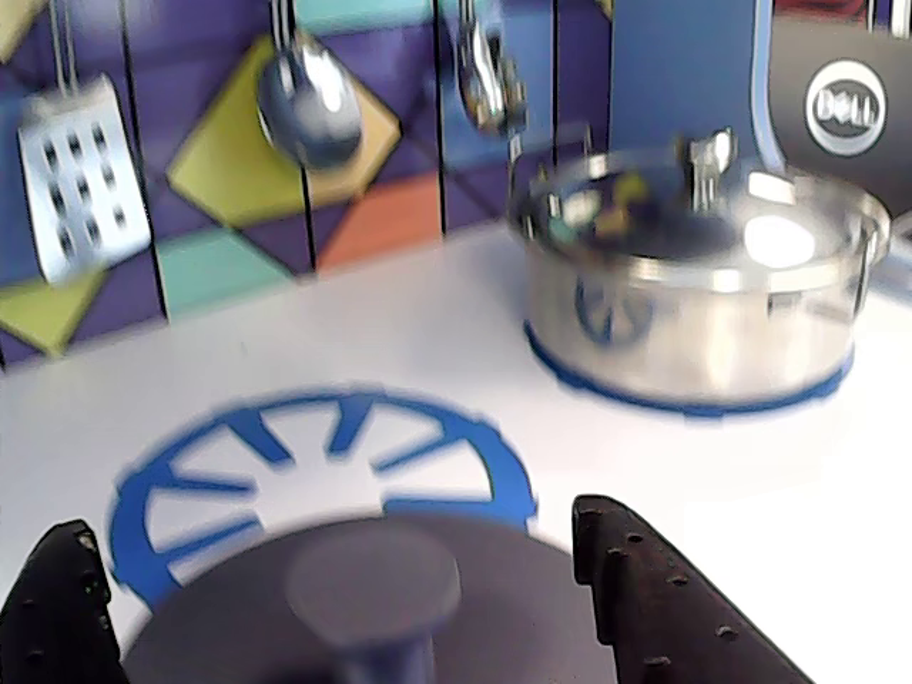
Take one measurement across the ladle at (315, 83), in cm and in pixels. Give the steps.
Physical span ≈ 2.9 cm
Opposite edges: (258, 89), (349, 80)
Span in the image = √((349 - 258)² + (89 - 80)²) = 91 px
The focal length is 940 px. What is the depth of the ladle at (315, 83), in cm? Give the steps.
Distance = focal length × physical span / span in the image = 940 × 2.9 / 91 = 30.0 cm
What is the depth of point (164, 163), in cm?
28.8
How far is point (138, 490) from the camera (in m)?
0.219
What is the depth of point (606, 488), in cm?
21.6
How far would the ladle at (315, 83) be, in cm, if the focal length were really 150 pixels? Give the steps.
Distance = focal length × physical span / span in the image = 150 × 2.9 / 91 = 4.8 cm
